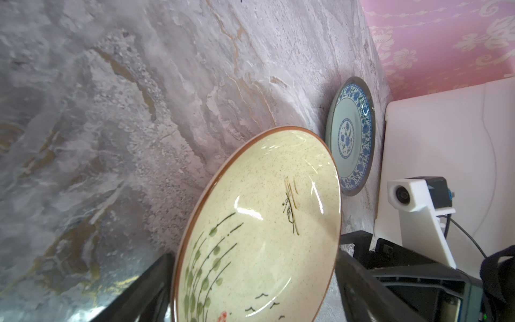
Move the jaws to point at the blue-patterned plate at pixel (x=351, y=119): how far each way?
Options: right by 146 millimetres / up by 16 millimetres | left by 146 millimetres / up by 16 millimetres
right by 146 millimetres / up by 16 millimetres
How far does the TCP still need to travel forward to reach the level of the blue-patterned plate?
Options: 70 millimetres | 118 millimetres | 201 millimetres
201 millimetres
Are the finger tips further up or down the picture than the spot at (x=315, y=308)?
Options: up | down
up
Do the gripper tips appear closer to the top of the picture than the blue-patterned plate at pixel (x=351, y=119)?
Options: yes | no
no
